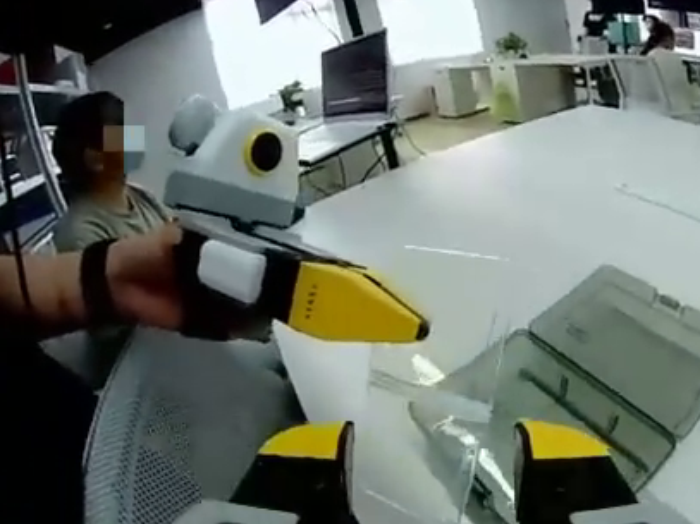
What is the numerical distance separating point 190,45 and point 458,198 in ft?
13.195

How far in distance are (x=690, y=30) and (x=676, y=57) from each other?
2.749ft

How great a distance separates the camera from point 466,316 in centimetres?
12.1

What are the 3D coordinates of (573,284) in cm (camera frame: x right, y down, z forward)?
(24.7, 2.6, 34.8)

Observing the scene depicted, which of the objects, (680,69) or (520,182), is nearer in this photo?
(520,182)

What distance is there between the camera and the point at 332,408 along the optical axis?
32.7cm

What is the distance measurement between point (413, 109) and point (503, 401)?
4844 mm

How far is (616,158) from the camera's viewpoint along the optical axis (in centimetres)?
58.0

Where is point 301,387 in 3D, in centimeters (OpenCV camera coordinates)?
(-5.4, 13.0, 36.2)

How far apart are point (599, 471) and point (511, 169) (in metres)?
0.713

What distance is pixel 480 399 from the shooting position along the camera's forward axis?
0.112 m

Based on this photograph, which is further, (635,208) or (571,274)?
(635,208)

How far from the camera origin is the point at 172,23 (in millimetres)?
3051

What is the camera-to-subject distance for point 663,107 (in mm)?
1334

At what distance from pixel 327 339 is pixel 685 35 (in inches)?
128.82

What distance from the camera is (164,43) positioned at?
3119mm

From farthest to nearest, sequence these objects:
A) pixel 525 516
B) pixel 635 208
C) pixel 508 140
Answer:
pixel 508 140, pixel 635 208, pixel 525 516

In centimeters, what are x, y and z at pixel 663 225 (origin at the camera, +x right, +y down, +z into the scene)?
(43.0, -5.3, 36.4)

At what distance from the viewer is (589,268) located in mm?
359

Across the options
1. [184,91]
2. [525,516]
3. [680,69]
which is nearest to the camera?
[525,516]

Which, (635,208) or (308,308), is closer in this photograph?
(308,308)

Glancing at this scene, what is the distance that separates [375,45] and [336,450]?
93.3 centimetres

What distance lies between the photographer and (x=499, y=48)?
3.550 meters
